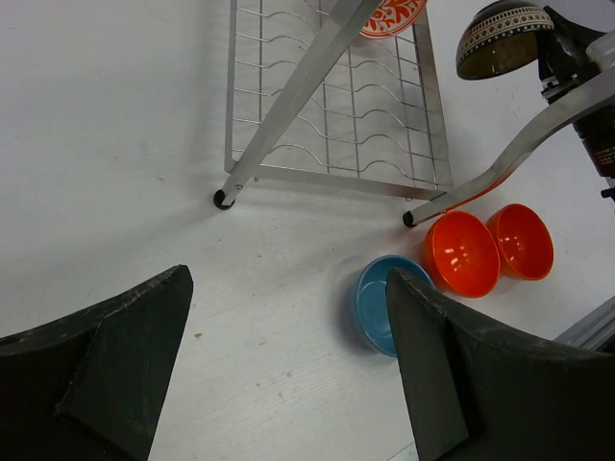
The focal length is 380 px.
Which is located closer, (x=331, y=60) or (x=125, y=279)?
(x=331, y=60)

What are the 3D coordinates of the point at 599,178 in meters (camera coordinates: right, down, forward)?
(0.601, -0.113, 0.750)

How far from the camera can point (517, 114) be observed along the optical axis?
699 mm

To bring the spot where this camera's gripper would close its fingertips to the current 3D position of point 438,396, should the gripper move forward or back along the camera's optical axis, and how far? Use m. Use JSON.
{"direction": "back", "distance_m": 0.058}

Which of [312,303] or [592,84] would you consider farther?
[312,303]

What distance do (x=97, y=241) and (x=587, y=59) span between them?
0.499 metres

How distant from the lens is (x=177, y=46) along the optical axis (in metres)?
0.452

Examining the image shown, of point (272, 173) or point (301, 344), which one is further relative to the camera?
point (301, 344)

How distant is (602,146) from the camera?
1.339 ft

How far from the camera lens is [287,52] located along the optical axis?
20.40 inches

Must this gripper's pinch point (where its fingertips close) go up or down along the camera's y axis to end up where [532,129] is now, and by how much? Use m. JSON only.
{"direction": "up", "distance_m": 0.102}

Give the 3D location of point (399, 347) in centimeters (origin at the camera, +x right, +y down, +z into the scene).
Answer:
(3.4, 3.8, 12.8)

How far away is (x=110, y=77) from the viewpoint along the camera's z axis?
1.345ft

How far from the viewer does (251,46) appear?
0.495 m

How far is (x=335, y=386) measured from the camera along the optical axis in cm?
41.8

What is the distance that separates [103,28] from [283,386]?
444 mm

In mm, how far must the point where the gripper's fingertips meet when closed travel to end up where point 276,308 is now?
274

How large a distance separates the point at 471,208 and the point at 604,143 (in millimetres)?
196

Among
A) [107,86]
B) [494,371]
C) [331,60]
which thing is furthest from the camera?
[107,86]

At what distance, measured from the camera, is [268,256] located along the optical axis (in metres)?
0.428

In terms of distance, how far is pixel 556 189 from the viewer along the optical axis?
26.88 inches

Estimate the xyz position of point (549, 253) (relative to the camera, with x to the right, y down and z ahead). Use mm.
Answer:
(359, 27, 538)

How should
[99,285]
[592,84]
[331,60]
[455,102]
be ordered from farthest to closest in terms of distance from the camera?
1. [455,102]
2. [99,285]
3. [592,84]
4. [331,60]

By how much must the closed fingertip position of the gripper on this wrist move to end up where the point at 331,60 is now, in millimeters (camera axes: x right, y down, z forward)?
(22, -113, 57)

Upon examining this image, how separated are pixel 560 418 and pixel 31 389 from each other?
0.084 meters

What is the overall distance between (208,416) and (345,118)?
403 millimetres

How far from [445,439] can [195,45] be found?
0.497 metres
